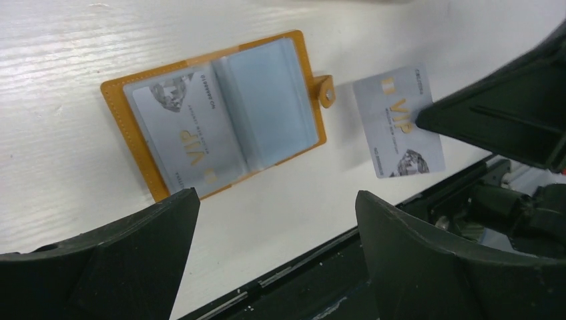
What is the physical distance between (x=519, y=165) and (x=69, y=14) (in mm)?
622

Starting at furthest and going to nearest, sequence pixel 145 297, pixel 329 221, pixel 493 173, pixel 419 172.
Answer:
pixel 493 173 > pixel 329 221 > pixel 419 172 > pixel 145 297

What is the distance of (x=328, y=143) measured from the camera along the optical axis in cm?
28.6

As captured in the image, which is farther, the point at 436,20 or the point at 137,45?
the point at 436,20

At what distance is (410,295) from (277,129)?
0.589ft

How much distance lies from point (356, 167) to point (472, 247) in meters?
0.236

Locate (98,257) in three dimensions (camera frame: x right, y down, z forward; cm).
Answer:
(-4.7, 2.3, 7.1)

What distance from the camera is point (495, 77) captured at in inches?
7.18

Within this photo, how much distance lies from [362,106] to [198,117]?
0.123 m

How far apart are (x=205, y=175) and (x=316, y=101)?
0.118 m

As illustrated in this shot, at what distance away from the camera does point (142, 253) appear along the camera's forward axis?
9.2 centimetres

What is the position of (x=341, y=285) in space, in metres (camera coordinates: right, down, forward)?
(0.062, 0.140, 0.331)

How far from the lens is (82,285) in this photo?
0.215ft

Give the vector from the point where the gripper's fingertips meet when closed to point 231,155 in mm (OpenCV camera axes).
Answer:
(-39, -23, 80)

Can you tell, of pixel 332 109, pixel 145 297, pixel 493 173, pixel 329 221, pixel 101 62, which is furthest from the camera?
pixel 493 173

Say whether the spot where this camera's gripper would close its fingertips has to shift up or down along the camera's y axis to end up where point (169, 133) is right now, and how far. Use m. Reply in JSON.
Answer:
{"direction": "up", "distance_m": 0.038}

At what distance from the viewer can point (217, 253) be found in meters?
0.254

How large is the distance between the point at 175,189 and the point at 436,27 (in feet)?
1.072

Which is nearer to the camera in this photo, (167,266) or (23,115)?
(167,266)

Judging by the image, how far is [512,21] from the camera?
0.397 metres

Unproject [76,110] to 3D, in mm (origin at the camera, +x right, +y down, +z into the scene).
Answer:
(-135, -34, 184)

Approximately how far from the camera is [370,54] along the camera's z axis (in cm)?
28.9

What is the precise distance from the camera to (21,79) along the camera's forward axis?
0.553 ft

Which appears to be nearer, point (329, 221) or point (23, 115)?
point (23, 115)

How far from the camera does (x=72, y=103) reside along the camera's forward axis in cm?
18.2

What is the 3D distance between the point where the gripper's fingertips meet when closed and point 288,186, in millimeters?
124

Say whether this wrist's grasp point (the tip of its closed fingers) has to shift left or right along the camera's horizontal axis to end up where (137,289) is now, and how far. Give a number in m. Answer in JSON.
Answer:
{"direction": "left", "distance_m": 0.042}
